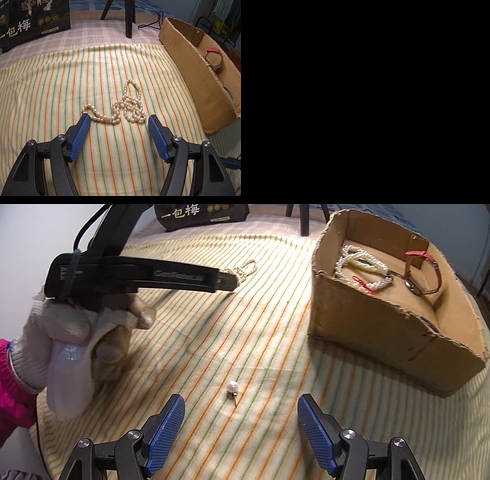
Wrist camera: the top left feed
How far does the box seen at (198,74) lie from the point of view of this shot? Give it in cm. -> About 13.1 cm
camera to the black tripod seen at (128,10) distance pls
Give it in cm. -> About 19.8 cm
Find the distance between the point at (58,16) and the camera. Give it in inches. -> About 7.1 in
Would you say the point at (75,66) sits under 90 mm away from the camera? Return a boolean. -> False
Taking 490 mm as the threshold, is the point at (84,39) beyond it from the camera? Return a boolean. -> False
